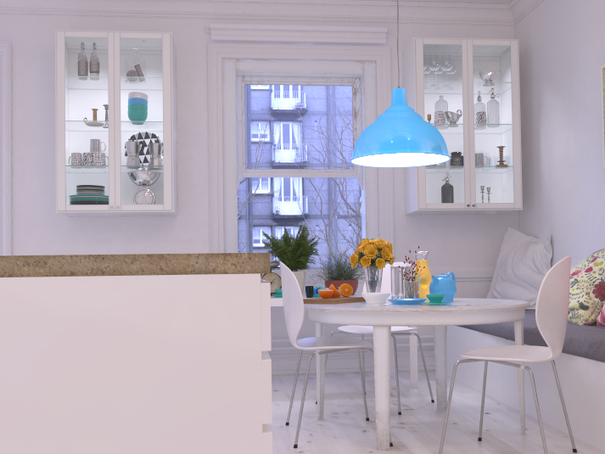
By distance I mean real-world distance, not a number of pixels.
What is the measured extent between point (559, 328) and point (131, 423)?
1.94m

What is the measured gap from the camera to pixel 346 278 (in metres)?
5.19

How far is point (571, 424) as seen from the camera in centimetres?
351

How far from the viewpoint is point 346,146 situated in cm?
615

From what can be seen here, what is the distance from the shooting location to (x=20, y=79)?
19.0ft

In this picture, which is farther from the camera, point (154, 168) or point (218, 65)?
point (218, 65)

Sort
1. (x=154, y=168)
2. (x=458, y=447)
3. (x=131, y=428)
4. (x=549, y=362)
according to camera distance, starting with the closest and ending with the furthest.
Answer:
(x=131, y=428) < (x=458, y=447) < (x=549, y=362) < (x=154, y=168)

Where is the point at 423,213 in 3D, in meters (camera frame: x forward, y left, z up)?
(5.94, -0.96, 0.11)

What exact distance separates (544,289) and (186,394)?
174 centimetres

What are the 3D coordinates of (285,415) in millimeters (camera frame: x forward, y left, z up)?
(4143, 94, -1043)

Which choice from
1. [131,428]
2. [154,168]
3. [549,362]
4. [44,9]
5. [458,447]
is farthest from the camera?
[44,9]

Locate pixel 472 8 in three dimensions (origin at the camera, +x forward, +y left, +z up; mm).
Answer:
(6119, -1376, 1766)

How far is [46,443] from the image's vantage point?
1.56m

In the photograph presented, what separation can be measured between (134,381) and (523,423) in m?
2.50

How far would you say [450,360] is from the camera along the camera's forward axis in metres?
5.48

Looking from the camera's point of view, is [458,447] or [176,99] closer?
[458,447]

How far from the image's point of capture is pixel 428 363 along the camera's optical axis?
5935 millimetres

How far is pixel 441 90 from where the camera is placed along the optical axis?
5.69 metres

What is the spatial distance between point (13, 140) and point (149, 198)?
1223mm

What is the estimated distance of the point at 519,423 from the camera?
382 centimetres

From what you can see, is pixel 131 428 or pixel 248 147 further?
pixel 248 147

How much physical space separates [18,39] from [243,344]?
4961 mm

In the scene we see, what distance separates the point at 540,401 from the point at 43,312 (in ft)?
9.79
